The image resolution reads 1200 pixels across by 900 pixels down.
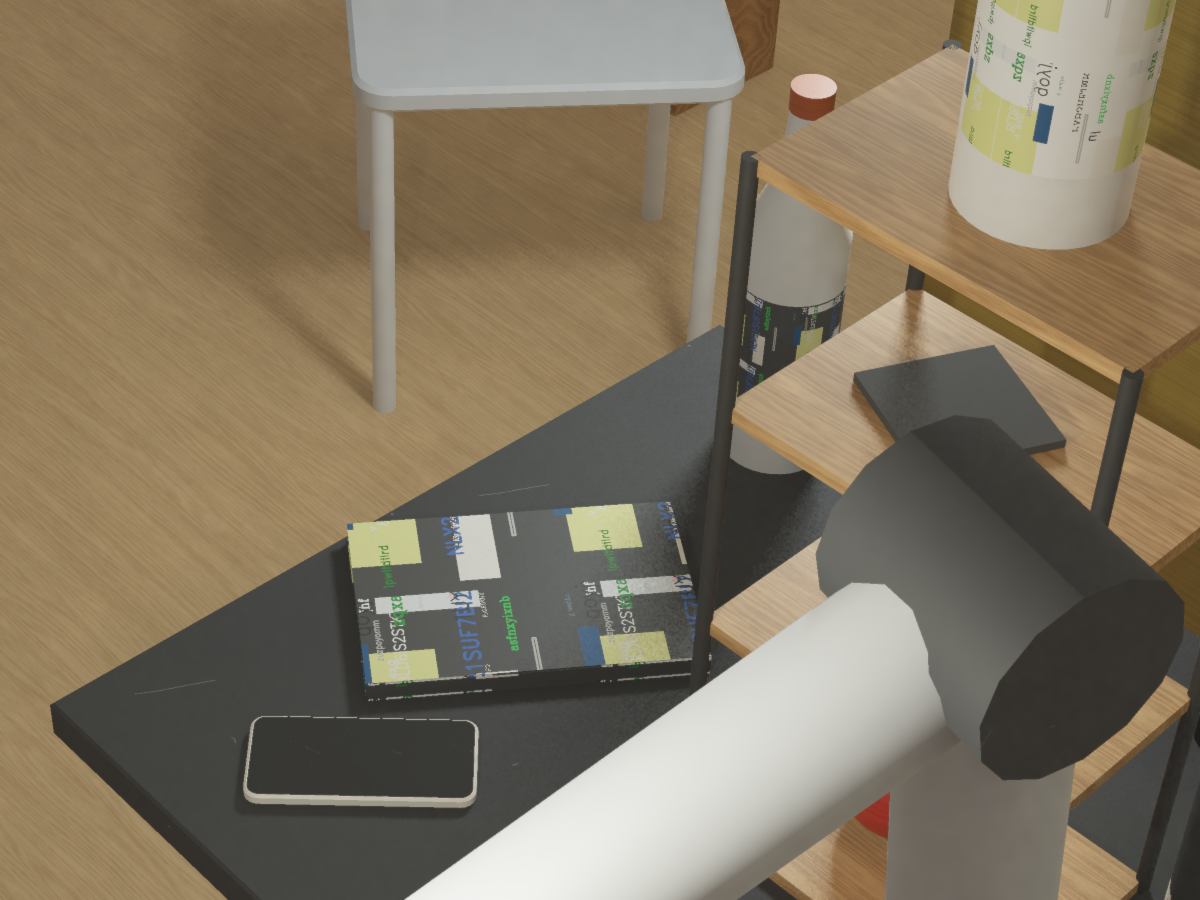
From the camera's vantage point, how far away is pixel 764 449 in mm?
1796

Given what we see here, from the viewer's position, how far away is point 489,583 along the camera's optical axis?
5.539 feet

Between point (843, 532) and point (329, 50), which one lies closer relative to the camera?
point (843, 532)

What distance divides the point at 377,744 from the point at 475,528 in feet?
0.67

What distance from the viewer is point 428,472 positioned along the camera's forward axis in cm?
298.2

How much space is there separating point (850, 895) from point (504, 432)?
1588mm

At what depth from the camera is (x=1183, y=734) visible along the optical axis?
1.44 meters

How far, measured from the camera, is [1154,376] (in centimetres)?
198.3

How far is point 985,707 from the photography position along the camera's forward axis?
0.92m

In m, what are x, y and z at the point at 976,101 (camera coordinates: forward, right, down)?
(1.178, 0.175, -0.162)

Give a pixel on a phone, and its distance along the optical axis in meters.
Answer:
(361,762), 1.570 meters

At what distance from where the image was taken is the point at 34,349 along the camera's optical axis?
123.03 inches

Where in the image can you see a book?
(521,600)

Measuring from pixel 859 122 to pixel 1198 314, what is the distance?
0.21 metres

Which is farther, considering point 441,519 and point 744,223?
point 441,519

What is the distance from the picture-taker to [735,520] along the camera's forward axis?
1.77 metres

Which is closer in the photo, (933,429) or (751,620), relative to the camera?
(933,429)

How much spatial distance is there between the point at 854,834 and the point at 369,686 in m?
0.32

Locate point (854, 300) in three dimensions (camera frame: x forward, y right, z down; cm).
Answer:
(327.9, 33.0, -19.4)
